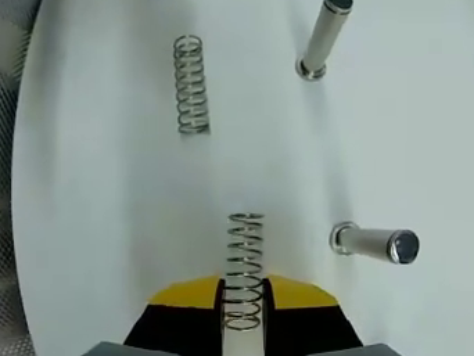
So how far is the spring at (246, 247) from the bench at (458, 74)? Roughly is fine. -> Close to 0.18 meters.
